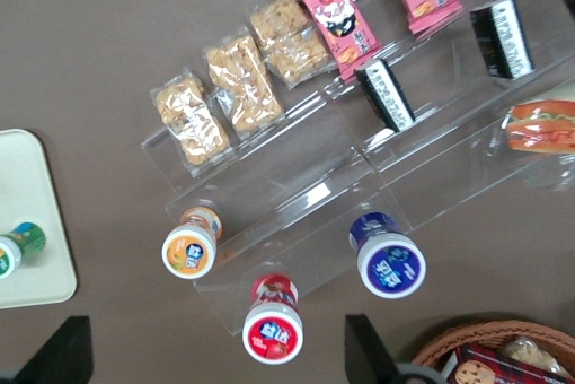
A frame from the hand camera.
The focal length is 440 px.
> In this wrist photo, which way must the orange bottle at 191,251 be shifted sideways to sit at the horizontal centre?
Right.
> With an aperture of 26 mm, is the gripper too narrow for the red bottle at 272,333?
Yep.
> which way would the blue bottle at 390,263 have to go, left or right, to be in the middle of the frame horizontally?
Left.
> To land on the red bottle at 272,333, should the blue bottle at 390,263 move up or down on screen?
Down.
